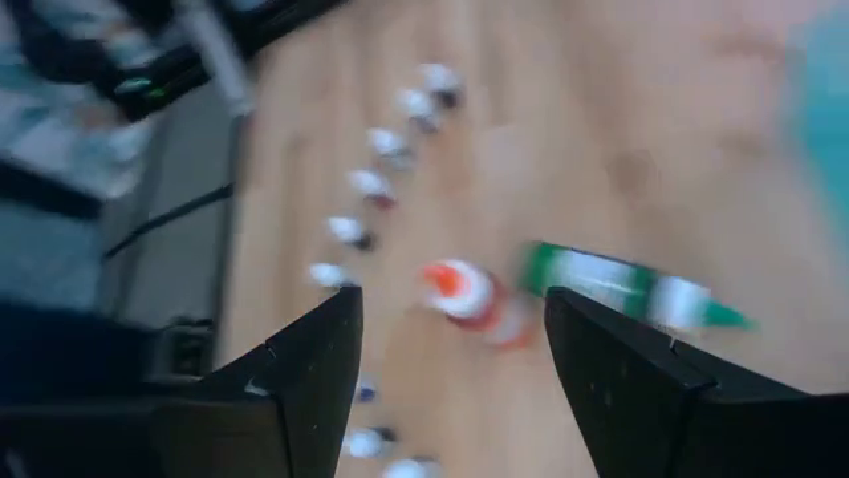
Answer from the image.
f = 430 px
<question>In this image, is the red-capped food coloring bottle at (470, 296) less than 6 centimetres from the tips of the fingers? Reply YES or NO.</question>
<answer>NO</answer>
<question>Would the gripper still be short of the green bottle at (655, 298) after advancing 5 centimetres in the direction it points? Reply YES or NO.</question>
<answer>YES</answer>
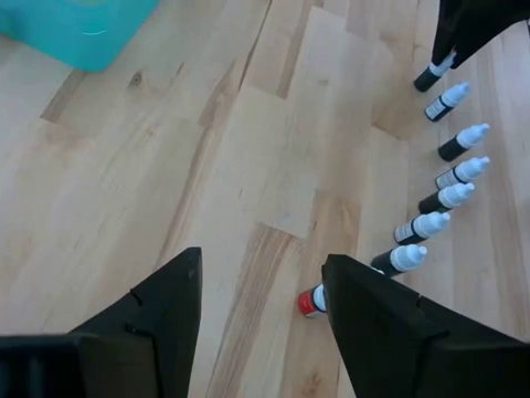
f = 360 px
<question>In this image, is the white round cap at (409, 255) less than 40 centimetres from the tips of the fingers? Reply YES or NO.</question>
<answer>YES</answer>
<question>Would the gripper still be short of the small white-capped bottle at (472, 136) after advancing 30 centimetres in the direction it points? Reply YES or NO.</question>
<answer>NO</answer>
